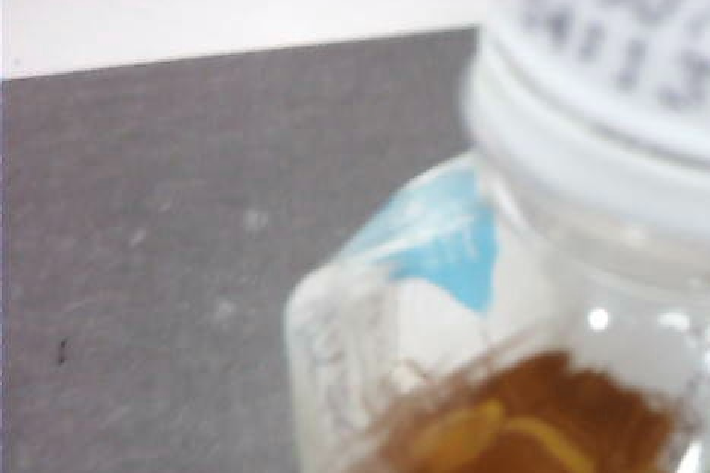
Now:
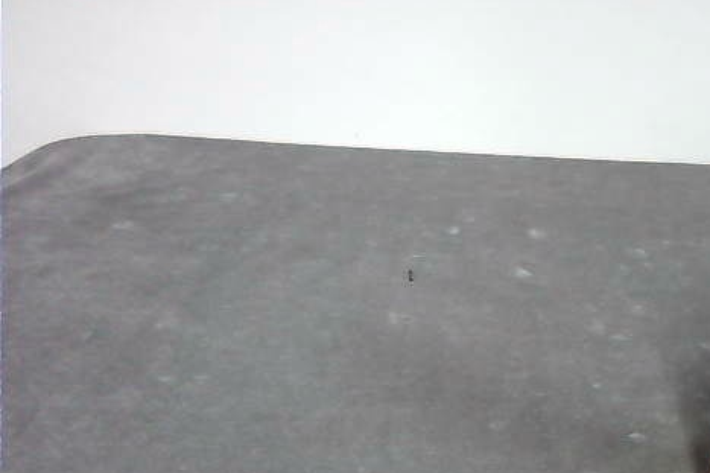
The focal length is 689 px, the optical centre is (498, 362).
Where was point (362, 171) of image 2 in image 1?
[25, 128]
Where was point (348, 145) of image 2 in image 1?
[12, 77]
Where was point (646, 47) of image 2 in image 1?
out of view
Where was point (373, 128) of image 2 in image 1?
[36, 49]
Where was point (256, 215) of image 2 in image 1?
out of view
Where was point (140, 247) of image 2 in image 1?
out of view
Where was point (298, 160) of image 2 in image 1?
out of view
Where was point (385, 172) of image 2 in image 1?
[57, 125]
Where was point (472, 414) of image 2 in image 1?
out of view
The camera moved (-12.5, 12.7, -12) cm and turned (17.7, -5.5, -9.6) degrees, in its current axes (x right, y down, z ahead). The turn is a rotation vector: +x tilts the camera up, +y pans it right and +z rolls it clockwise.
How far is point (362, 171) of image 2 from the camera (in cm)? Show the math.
In image 1: (25, 128)
Lens distortion: small
With the camera's turn undone = (25, 128) rotated by (-17.7, 5.5, 9.6) degrees = (166, 294)
Parallax in x = 166 - 362 = -196 px
Pixels from centre = 166 - 498 = -332 px
Depth = (focal length * move right - pixels from centre * move ahead) / parallax = (689 * (-12.5) - (-332) * (-12)) / (-196) = (-8612.5 - 3984) / (-196) = -12596.5 / (-196) = 64.3 cm
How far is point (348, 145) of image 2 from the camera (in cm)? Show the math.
In image 1: (12, 77)
Lens distortion: small
With the camera's turn undone = (12, 77) rotated by (-17.7, 5.5, 9.6) degrees = (170, 252)
Parallax in x = 170 - 348 = -178 px
Pixels from centre = 170 - 498 = -328 px
Depth = (focal length * move right - pixels from centre * move ahead) / parallax = (689 * (-12.5) - (-328) * (-12)) / (-178) = (-8612.5 - 3936) / (-178) = -12548.5 / (-178) = 70.5 cm
